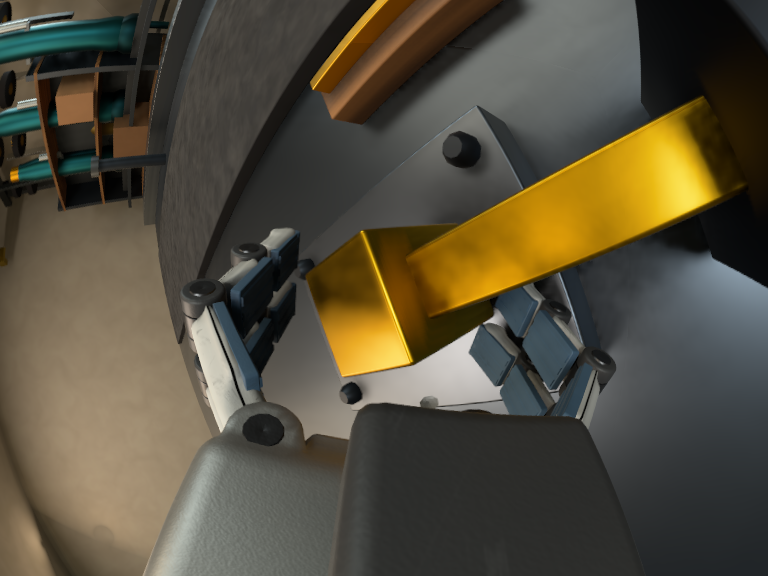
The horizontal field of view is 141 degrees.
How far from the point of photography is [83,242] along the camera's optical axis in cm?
277.3

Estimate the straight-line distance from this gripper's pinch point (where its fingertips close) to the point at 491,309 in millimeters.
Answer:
48

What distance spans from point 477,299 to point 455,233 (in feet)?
0.08

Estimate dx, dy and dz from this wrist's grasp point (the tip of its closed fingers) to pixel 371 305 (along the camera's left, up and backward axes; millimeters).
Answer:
(13, 0, 31)

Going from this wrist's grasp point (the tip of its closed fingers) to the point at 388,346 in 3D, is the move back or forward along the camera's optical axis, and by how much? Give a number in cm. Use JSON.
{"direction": "back", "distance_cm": 3.4}

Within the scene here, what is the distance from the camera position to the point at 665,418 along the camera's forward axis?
12.5cm

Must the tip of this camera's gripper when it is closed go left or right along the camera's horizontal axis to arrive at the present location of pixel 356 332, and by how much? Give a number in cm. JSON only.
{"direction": "left", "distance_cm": 2.0}

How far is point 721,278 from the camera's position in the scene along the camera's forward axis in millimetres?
96

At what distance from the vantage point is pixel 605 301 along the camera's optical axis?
0.15 metres

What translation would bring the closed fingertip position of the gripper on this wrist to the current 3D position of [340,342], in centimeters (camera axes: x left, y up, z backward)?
(2.8, -1.8, 1.2)

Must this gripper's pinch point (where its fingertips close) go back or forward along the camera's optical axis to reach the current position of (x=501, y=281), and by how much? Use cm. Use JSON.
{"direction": "back", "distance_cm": 5.2}

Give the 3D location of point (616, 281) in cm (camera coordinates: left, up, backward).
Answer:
(-13.2, 0.4, -14.4)

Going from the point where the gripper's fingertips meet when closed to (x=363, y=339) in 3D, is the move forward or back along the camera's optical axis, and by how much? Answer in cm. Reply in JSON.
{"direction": "back", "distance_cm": 2.4}

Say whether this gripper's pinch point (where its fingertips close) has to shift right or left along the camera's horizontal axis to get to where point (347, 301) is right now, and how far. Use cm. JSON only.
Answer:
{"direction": "left", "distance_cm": 2.3}

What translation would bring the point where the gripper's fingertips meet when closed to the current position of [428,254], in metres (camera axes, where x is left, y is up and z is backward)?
(-0.008, 0.019, 0.034)

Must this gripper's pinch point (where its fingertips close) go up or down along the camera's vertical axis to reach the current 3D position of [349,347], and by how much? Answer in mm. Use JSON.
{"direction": "down", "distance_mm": 20}

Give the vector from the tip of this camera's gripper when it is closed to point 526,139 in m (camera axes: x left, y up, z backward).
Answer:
(-0.080, 0.098, -0.015)

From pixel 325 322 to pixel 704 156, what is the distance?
156 mm

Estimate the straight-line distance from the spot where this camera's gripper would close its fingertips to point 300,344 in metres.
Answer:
0.30
